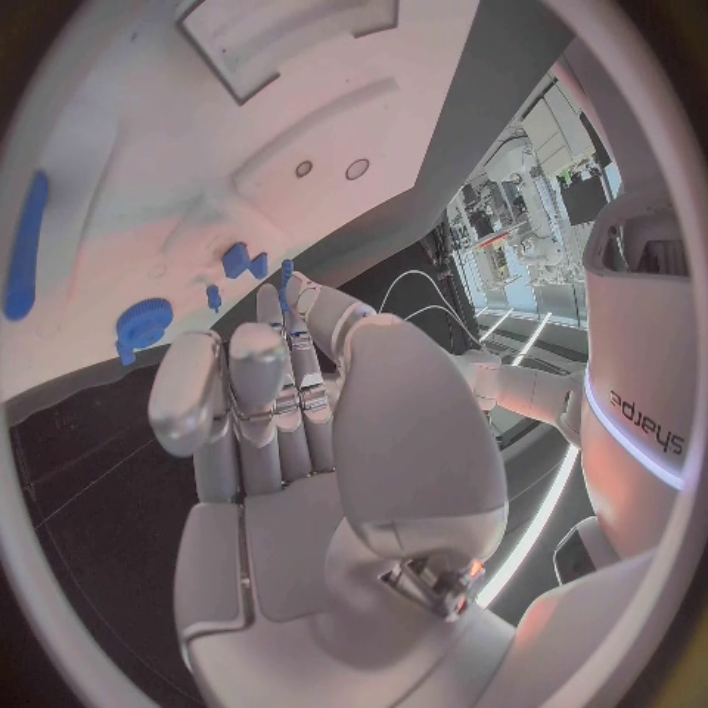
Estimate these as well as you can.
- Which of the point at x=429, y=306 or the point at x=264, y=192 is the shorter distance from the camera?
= point at x=264, y=192
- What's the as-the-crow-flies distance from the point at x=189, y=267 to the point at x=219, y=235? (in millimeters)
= 39
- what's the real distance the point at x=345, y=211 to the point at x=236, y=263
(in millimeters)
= 134
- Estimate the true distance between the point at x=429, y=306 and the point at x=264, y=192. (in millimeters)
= 645
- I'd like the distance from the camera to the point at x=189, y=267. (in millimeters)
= 131
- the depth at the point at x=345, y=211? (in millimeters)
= 211
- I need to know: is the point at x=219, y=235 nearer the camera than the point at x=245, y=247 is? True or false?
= true
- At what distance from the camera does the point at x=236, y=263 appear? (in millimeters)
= 143
